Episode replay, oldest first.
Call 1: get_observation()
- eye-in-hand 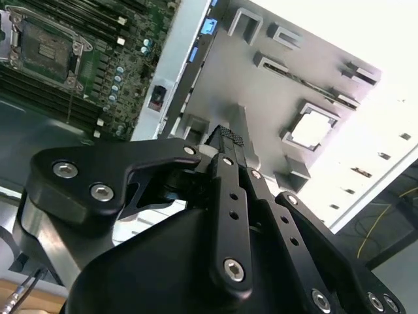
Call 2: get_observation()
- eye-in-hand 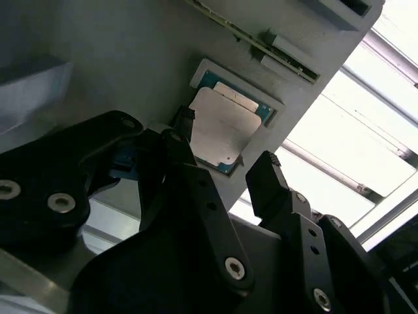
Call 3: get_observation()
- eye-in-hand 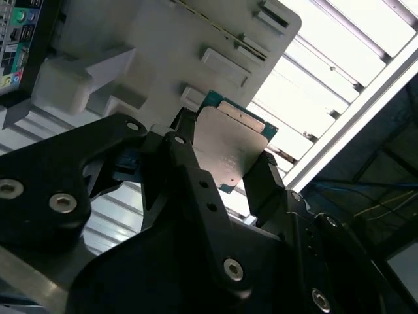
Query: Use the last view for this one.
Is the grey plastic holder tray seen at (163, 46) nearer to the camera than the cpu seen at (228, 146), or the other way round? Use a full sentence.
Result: Comparing the cpu seen at (228, 146) and the grey plastic holder tray seen at (163, 46), the smaller distance from the camera belongs to the cpu.
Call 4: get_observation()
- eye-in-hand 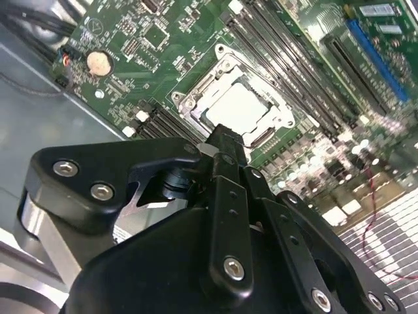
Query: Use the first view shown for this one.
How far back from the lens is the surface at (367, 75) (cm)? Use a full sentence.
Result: From where the picture was taken, the surface at (367, 75) is about 31.1 centimetres away.
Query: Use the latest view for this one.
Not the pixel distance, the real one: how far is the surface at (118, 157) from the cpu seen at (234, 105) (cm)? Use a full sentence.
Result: Between the surface at (118, 157) and the cpu seen at (234, 105), the distance is 16.1 centimetres.
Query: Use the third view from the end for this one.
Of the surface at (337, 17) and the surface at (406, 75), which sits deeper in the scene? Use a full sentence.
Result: From the camera's viewpoint, the farther of the surface at (337, 17) and the surface at (406, 75) is the surface at (406, 75).
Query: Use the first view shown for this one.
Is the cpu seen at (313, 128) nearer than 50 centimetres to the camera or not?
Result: Yes.
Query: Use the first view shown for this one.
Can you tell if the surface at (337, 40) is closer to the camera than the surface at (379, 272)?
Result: Yes.
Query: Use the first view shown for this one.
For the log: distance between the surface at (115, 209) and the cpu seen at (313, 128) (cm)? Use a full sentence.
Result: The segment joining the surface at (115, 209) and the cpu seen at (313, 128) has a length of 34.0 centimetres.
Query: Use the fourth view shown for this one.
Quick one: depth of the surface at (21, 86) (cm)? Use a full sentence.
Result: The surface at (21, 86) sits 19.2 centimetres from the camera.
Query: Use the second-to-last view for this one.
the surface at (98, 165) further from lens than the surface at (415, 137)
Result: No.
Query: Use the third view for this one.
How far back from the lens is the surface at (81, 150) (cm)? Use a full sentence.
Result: From where the picture was taken, the surface at (81, 150) is about 8.3 centimetres away.
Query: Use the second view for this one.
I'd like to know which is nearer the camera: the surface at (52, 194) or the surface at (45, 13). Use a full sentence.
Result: Out of the surface at (52, 194) and the surface at (45, 13), closest to the camera is the surface at (52, 194).
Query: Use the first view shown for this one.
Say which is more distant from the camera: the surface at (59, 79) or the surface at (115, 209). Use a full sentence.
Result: For the surface at (59, 79) versus the surface at (115, 209), the deeper object is the surface at (59, 79).
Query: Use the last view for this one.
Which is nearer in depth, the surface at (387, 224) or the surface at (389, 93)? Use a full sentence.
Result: Comparing how far the surface at (387, 224) and the surface at (389, 93) are from the camera, the nearer is the surface at (389, 93).
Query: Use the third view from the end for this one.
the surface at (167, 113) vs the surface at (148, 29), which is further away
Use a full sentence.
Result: Looking at the surface at (167, 113) and the surface at (148, 29), the one further back is the surface at (167, 113).
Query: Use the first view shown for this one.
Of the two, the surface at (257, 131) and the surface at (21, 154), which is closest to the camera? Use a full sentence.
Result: When the surface at (257, 131) and the surface at (21, 154) are compared by distance to the camera, the closer is the surface at (21, 154).
